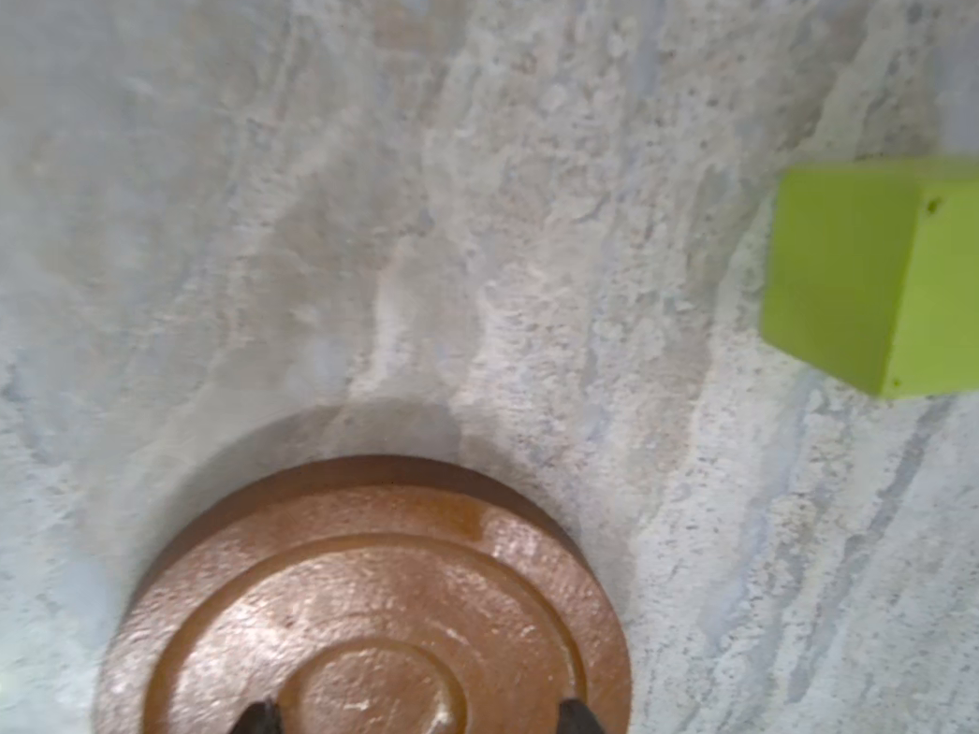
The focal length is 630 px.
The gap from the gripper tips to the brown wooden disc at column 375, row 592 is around 0.027 meters.
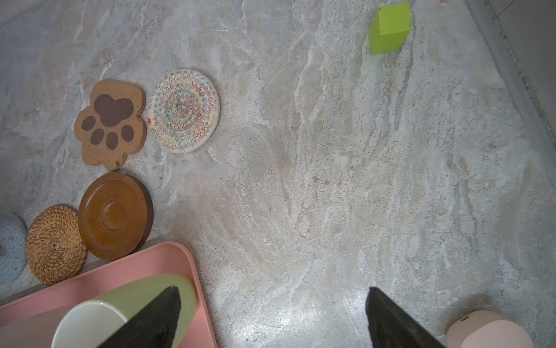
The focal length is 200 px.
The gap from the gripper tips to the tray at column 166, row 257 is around 0.215 meters.
